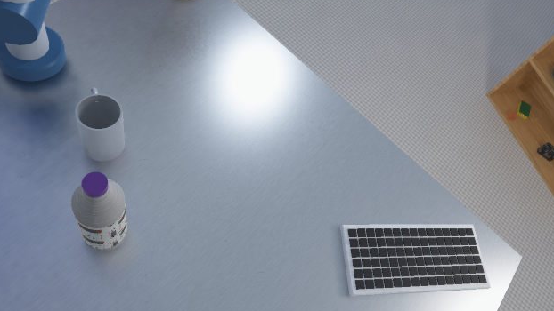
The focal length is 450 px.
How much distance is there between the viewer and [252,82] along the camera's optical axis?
96.5 cm

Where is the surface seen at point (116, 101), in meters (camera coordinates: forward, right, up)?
(0.743, -0.257, 0.087)

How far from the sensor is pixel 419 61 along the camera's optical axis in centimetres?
223.8

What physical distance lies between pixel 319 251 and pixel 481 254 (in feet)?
1.138

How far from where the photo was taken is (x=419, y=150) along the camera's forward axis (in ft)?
6.491

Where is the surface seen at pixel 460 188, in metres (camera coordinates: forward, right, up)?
(1.942, 0.813, -0.147)

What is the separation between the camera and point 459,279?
0.858 meters

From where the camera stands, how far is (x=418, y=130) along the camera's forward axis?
2.031 metres

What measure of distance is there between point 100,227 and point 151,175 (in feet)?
0.633

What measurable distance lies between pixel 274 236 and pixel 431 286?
1.025 ft

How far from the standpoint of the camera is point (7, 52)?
2.678ft

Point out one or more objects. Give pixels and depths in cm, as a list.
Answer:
- mug (101, 117): 80.0 cm
- keyboard (411, 259): 85.3 cm
- bottle (100, 211): 61.2 cm

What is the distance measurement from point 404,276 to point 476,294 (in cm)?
16.6

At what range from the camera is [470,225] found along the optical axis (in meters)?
0.925

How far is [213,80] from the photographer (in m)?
0.942
